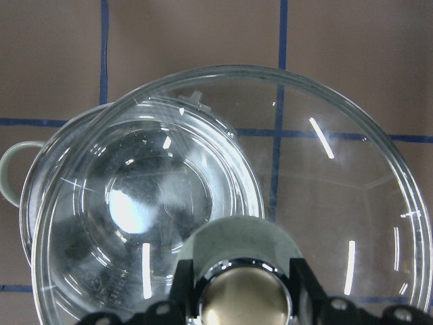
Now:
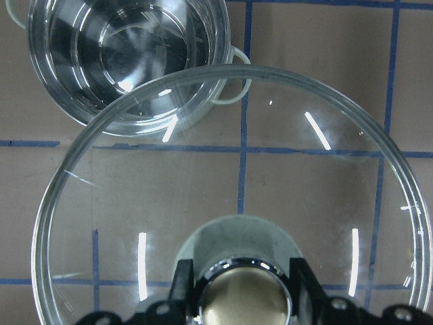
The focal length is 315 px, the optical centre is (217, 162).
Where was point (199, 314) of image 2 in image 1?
moved
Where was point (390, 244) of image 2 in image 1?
out of view
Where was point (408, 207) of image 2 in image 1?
moved
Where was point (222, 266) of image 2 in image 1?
moved
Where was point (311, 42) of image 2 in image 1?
[347, 181]
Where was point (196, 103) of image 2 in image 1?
hidden
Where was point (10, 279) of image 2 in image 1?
out of view
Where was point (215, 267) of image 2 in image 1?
moved
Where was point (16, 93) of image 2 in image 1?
[11, 234]
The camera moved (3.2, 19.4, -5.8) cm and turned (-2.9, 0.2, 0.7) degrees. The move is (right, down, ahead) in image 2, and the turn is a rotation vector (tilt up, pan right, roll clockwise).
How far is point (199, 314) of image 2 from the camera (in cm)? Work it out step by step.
In image 1: it moved, so can't triangulate
Depth ~ 13.8 cm
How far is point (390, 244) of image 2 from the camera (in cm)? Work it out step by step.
In image 1: out of view, so can't triangulate
Depth ~ 54.9 cm
